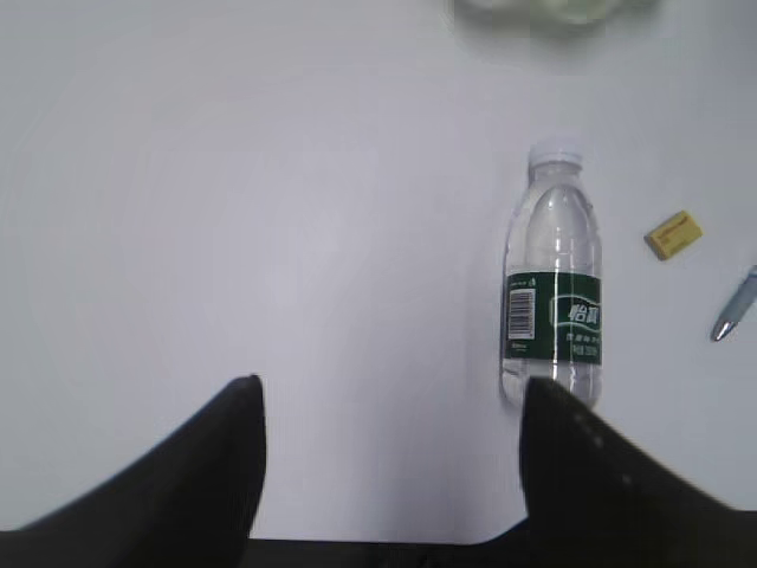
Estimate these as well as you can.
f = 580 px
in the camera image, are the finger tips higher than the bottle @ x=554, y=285 no
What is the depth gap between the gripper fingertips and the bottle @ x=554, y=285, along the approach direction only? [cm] 23.2 centimeters
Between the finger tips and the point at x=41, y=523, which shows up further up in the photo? the finger tips
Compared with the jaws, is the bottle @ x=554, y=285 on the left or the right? right
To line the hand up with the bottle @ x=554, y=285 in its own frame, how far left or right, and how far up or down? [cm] right: 10.4 centimeters and down: 6.6 centimeters
